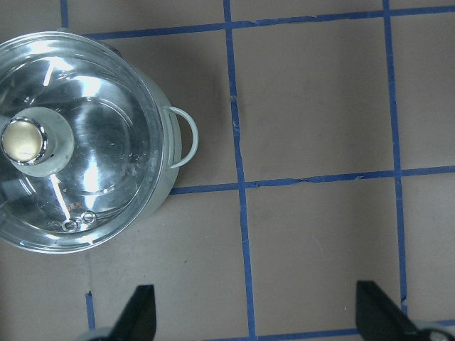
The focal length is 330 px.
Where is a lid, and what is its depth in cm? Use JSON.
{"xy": [81, 124], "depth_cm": 42.7}
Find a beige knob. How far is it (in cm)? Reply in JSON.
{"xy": [23, 141], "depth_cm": 29.9}
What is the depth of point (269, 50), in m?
0.487
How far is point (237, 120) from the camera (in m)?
0.492
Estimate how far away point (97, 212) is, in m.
0.406
